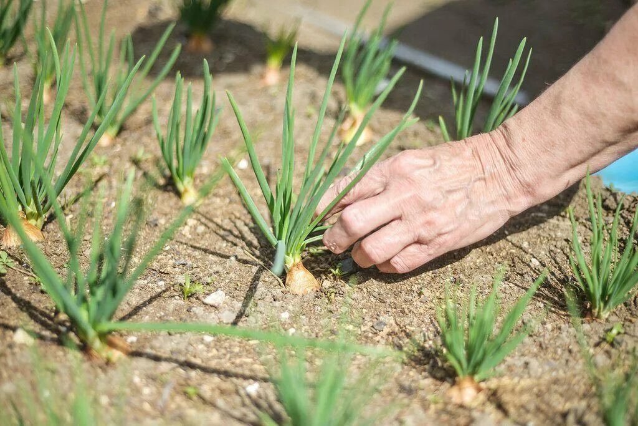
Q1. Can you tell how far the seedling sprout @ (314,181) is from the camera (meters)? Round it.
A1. 0.55 m.

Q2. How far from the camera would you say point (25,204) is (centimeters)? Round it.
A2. 58 cm.

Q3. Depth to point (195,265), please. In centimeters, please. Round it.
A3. 61 cm.

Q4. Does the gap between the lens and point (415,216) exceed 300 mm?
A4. Yep.

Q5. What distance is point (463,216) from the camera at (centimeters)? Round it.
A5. 56 cm.

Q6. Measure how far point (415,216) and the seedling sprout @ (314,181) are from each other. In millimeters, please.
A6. 67 mm.

